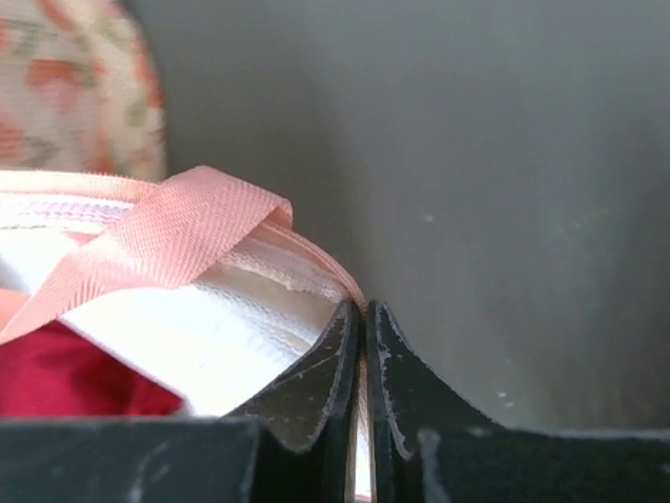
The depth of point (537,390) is 23.8 centimeters.
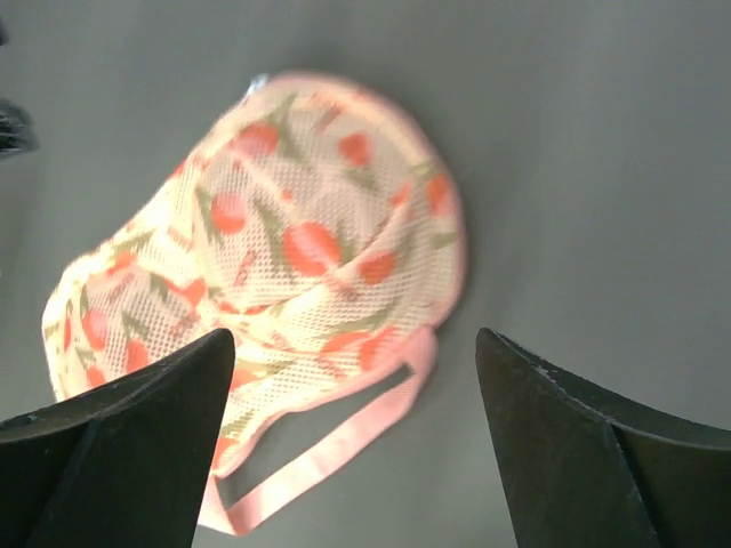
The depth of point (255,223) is 24.1 centimeters.
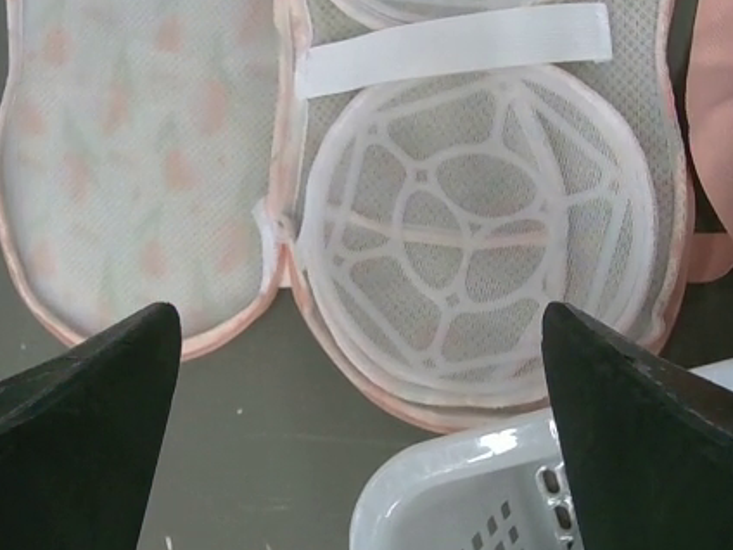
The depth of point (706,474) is 7.9 centimeters.
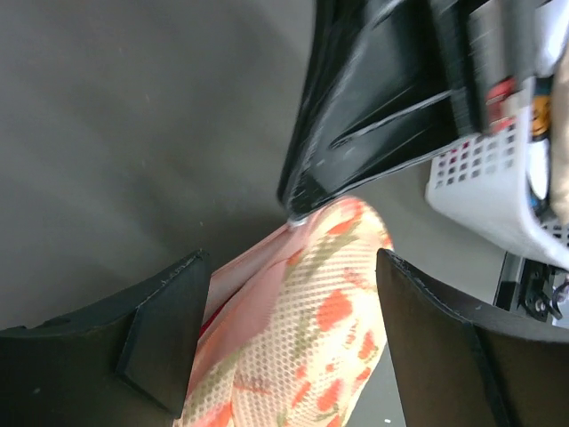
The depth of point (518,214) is 25.0 centimeters.
